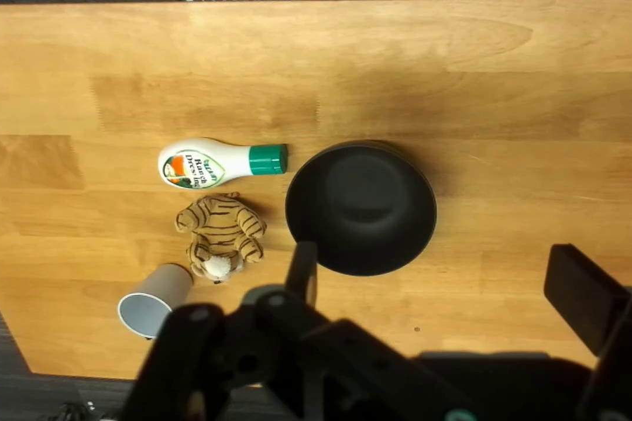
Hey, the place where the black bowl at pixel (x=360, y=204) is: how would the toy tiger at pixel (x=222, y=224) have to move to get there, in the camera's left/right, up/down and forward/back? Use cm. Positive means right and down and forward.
[+16.9, -2.5, +1.9]
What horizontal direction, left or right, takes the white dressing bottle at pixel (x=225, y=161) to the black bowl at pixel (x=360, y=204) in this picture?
right
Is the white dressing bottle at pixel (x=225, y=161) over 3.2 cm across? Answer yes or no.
yes
